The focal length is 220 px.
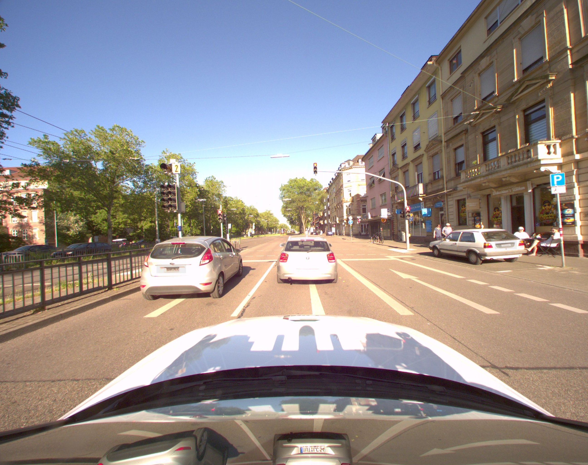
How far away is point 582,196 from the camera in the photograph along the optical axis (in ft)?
29.0

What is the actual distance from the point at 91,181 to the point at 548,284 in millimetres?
41287

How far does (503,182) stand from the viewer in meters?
12.0

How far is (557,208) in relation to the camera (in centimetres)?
943

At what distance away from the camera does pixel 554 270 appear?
7221 millimetres

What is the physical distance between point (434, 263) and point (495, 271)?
7.04 feet

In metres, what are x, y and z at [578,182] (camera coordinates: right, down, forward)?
(11.36, -1.96, 8.93)

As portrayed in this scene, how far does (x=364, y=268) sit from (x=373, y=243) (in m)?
14.6

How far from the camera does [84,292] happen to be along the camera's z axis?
5.43 m

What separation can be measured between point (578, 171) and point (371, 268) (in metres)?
9.27

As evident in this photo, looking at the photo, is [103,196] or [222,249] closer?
[222,249]

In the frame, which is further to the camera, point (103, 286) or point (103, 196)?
point (103, 196)

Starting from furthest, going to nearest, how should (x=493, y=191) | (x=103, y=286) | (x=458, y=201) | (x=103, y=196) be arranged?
(x=103, y=196), (x=458, y=201), (x=493, y=191), (x=103, y=286)

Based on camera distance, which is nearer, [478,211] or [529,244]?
[529,244]

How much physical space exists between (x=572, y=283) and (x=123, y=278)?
42.9ft

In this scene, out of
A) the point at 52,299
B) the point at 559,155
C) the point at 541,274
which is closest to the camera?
the point at 52,299

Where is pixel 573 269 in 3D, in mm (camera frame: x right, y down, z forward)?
(8859, 1224, 7073)

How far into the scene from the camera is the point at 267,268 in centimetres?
908

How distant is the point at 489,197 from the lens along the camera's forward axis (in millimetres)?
13383

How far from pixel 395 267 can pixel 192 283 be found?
25.0ft

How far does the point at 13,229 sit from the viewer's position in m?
52.8

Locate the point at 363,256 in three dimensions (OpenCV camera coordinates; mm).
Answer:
(3686, 1437, 12430)

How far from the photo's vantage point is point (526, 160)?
9900 millimetres
